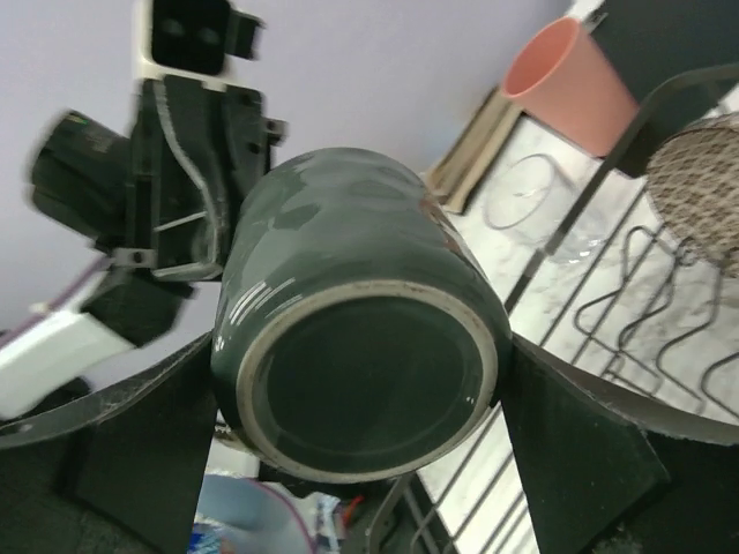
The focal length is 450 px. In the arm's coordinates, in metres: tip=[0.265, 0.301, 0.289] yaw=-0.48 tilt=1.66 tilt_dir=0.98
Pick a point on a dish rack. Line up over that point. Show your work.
Dish rack: pixel (691, 287)
Where the gripper would land: (361, 340)
Offset right in the image ~ 0.075 m
Offset up in the image ~ 0.147 m
Image right, in the arm's axes = (cos(yaw), sin(yaw)) = (cos(-0.48), sin(-0.48)) = (0.887, -0.462)
Image up, in the arm's axes = (-sin(yaw), cos(yaw)) = (0.462, 0.887)
Move = offset right * image right + offset up * image up = 0.075 * (0.887, -0.462) + 0.147 * (0.462, 0.887) = (0.134, 0.096) m
Target = tip + move = (0.265, 0.301) + (0.134, 0.096) = (0.399, 0.397) m
Distance to move = sqrt(0.134**2 + 0.096**2) = 0.165 m
Lined up to begin with (within 0.02 m)? 0.165 >= 0.02, so no
